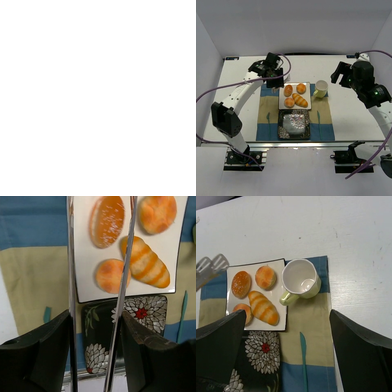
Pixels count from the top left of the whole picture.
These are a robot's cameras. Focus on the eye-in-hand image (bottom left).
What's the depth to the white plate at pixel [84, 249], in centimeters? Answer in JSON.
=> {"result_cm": 29.2}
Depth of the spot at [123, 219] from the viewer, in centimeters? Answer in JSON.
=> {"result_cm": 25.2}
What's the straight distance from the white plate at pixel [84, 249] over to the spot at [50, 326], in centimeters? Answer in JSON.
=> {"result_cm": 21.7}
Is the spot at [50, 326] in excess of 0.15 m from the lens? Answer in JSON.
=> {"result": false}
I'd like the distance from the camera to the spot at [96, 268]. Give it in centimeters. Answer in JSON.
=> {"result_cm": 30.6}
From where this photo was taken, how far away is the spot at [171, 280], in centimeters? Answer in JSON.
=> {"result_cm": 33.8}
